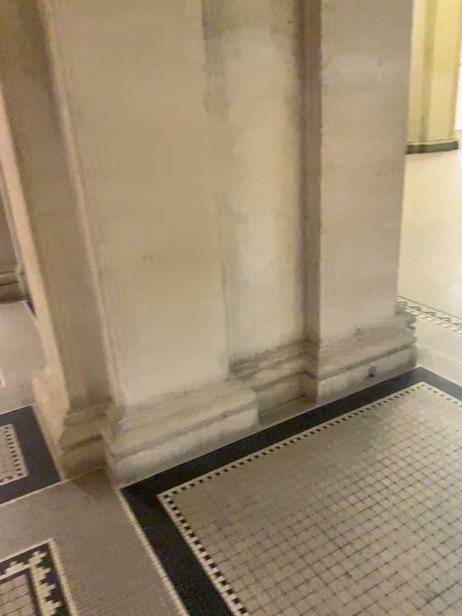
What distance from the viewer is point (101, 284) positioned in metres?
2.01

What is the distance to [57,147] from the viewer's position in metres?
1.88

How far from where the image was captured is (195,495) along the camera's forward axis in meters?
2.10

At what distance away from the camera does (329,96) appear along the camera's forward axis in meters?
2.29

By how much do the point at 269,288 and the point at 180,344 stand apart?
0.57m

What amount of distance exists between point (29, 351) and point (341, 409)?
2.16 metres

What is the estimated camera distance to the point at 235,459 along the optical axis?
2299 millimetres

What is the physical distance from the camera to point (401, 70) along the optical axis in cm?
243

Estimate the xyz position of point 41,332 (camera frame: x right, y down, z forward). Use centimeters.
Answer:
(-81, 13, 219)

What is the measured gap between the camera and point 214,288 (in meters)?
2.31

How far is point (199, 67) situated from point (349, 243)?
45.0 inches

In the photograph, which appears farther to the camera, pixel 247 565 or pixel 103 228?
pixel 103 228

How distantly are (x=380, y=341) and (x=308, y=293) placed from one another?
1.79 ft

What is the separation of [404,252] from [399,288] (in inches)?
29.9

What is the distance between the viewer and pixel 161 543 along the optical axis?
1873 mm

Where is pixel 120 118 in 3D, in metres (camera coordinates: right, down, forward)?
(-0.39, -0.66, 1.84)

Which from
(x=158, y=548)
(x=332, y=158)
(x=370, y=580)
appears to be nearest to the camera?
(x=370, y=580)

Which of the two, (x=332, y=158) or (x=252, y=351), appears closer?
(x=332, y=158)

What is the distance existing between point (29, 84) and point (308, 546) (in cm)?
192

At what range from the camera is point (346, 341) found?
2760 millimetres

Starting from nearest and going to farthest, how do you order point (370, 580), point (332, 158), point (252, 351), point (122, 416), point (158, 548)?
point (370, 580), point (158, 548), point (122, 416), point (332, 158), point (252, 351)

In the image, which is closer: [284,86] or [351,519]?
[351,519]

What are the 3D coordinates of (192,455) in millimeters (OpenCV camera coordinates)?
(-172, 706, 2350)
